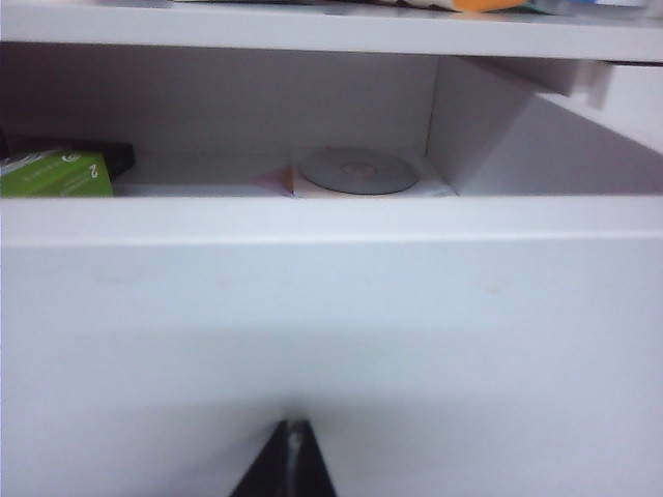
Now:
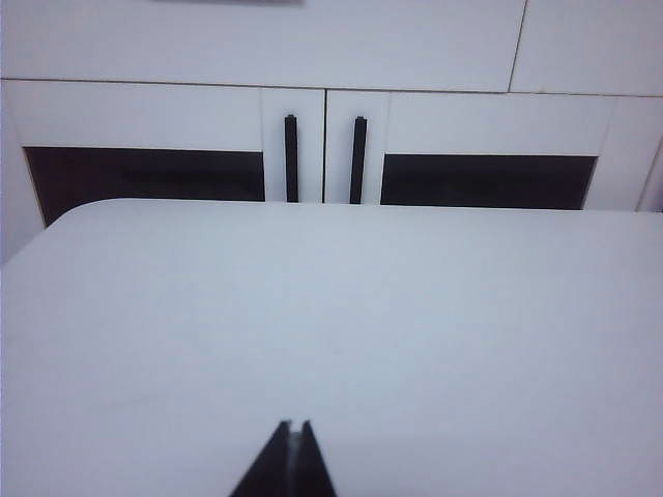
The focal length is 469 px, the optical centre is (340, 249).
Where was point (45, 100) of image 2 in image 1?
out of view
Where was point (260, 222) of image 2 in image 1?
out of view
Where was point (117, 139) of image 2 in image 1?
out of view
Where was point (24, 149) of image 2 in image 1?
out of view
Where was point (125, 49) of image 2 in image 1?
out of view
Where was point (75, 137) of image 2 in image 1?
out of view
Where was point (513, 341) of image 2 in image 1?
out of view
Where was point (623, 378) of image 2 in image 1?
out of view
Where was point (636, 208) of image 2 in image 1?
out of view
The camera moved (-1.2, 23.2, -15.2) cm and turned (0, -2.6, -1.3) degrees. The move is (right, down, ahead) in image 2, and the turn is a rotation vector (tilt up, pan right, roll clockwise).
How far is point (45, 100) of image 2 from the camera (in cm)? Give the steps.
Same point in image 1: out of view, so can't triangulate
Estimated depth ~ 49.3 cm
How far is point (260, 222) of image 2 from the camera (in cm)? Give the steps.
Same point in image 1: out of view, so can't triangulate
Estimated depth ~ 47.4 cm
